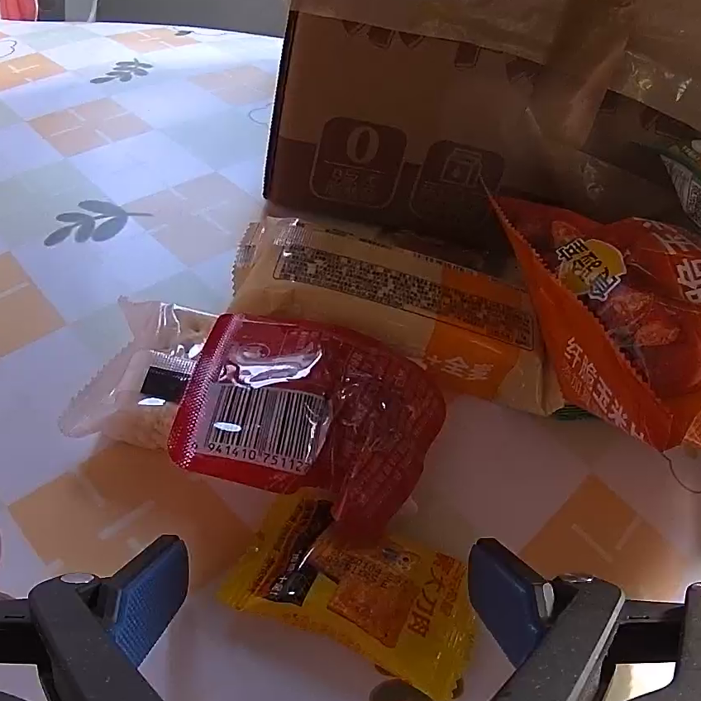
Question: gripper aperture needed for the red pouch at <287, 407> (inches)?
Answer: 2.8 inches.

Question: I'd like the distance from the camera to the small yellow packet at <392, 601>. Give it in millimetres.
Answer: 164 millimetres.

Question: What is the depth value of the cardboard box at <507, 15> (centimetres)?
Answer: 19.1 centimetres.

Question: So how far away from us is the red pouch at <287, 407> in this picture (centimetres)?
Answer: 17.3 centimetres.

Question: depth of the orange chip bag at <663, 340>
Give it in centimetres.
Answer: 16.6 centimetres.

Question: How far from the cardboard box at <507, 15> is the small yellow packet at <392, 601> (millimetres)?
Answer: 206 millimetres.

